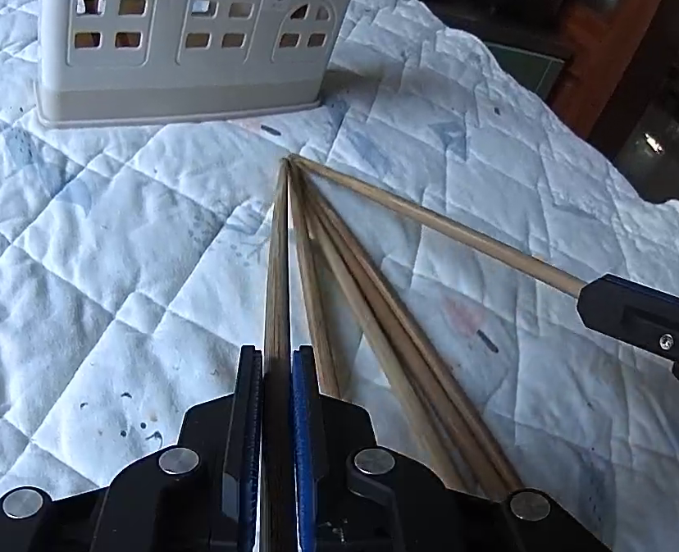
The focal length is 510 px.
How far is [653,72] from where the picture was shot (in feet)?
3.318

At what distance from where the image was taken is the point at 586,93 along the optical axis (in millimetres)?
1039

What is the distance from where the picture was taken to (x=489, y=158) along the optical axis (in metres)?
0.375

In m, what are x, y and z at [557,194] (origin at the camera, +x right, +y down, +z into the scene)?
(0.178, -0.062, 0.380)

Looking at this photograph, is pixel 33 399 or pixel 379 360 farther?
pixel 379 360

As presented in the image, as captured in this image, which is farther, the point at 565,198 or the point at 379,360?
the point at 565,198

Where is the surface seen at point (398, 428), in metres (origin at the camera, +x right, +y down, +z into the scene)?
(0.024, 0.060, 0.192)

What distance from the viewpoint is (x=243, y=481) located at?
78mm

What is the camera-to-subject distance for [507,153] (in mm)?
393

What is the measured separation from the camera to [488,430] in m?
0.198

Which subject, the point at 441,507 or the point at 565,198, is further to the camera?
the point at 565,198

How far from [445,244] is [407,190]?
0.152 feet

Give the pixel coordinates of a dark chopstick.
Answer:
[276, 278]

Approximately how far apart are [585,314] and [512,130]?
308 millimetres

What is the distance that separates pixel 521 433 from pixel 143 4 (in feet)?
0.903

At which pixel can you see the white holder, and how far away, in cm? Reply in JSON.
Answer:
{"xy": [183, 23], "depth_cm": 23.4}

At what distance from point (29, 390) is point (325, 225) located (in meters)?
0.159

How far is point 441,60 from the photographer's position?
1.637 ft

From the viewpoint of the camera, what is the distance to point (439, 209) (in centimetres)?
30.6
